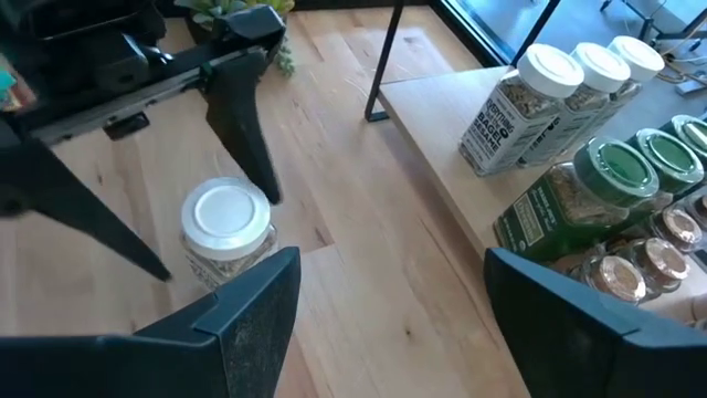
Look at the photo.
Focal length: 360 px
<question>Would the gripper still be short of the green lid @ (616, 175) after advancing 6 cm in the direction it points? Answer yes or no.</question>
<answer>yes</answer>
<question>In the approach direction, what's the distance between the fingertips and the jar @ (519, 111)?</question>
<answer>about 17.8 cm</answer>
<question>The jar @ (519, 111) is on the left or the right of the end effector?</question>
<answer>right</answer>
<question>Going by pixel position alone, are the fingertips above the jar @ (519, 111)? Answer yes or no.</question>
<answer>no</answer>
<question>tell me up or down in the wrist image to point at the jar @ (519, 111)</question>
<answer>up</answer>
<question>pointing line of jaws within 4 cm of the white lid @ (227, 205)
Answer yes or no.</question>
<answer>no</answer>
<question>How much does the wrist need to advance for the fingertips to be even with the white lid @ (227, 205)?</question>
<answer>about 7.8 cm</answer>
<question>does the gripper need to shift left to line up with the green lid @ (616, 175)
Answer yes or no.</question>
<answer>no</answer>
